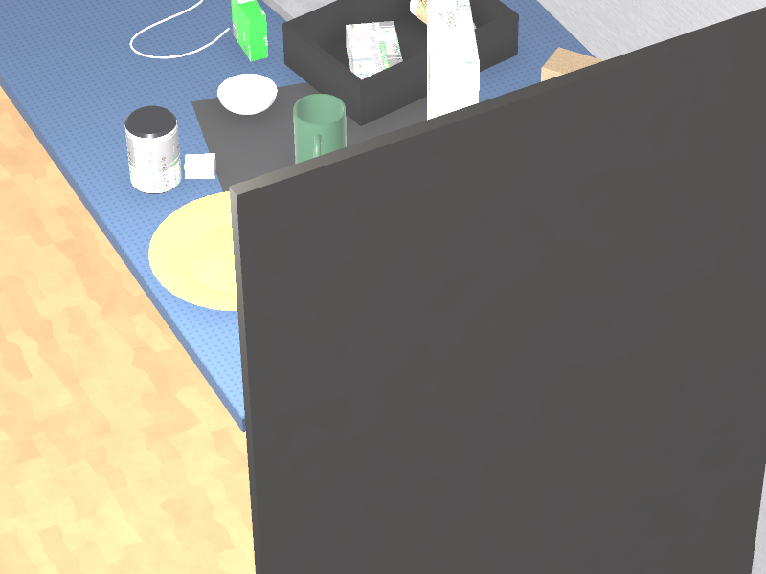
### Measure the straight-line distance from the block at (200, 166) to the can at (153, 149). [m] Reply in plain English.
About 0.09 m, straight-line.

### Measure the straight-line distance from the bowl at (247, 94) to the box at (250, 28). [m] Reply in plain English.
About 0.11 m, straight-line.

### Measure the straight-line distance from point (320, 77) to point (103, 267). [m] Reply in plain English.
About 1.20 m, straight-line.

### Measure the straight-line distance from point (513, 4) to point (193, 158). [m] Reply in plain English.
About 0.64 m, straight-line.

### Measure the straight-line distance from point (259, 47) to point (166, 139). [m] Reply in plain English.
About 0.35 m, straight-line.

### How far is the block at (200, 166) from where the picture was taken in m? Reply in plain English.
Looks like 3.52 m.

